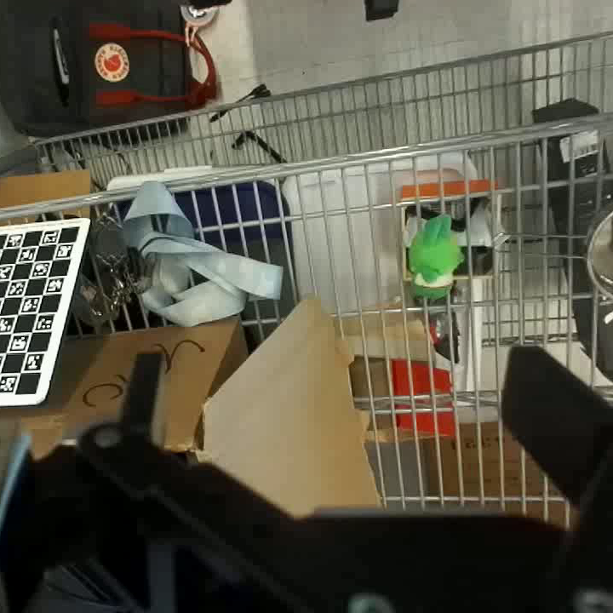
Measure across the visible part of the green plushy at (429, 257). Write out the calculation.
Actual size ≈ 4.8 cm
Edges: (408, 262), (461, 252)
Size in the image = √((461 - 408)² + (262 - 252)²) = 54 px
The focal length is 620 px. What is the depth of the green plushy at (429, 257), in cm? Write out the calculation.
Depth = focal length × actual size / size in the image = 620 × 4.8 / 54 = 55.1 cm
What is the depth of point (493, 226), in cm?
89.1
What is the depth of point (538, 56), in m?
1.048
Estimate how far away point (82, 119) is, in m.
1.222
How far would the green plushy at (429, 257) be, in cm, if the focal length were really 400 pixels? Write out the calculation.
Depth = focal length × actual size / size in the image = 400 × 4.8 / 54 = 35.6 cm
